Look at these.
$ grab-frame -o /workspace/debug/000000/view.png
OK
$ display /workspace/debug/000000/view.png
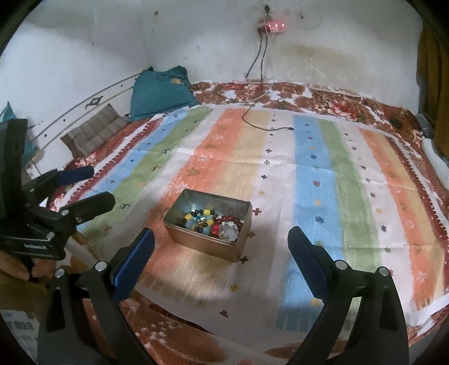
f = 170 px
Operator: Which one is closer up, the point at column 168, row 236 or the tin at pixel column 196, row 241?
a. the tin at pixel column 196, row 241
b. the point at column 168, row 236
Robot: a.
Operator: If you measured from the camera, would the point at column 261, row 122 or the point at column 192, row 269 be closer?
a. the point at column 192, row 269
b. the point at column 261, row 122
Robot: a.
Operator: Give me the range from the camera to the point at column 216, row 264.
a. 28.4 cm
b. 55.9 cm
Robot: a.
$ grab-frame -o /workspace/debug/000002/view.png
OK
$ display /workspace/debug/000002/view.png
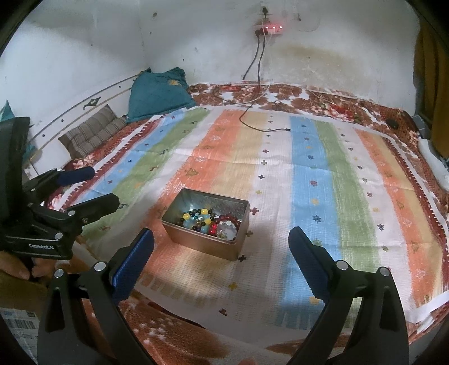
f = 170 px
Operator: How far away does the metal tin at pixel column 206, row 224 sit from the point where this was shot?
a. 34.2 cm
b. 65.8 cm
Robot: a.
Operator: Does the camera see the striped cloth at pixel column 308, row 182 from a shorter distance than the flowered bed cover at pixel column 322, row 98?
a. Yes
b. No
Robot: a.
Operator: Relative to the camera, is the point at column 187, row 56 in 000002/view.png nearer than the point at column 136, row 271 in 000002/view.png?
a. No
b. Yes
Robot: a.
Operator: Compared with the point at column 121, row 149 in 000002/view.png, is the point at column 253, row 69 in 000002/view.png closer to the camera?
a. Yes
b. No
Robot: b.
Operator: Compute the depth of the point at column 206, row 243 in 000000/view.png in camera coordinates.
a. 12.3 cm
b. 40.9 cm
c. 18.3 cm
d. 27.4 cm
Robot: d.
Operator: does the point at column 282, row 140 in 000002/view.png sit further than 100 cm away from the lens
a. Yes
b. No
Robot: b.
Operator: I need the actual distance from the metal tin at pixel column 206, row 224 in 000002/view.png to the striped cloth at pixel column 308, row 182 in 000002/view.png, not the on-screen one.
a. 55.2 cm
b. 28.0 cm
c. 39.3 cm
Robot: b.
